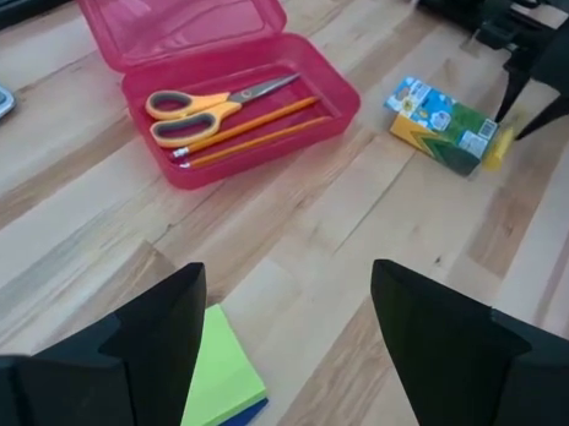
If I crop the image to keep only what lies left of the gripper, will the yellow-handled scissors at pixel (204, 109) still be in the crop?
Yes.
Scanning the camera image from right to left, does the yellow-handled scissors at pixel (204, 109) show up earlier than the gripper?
No.
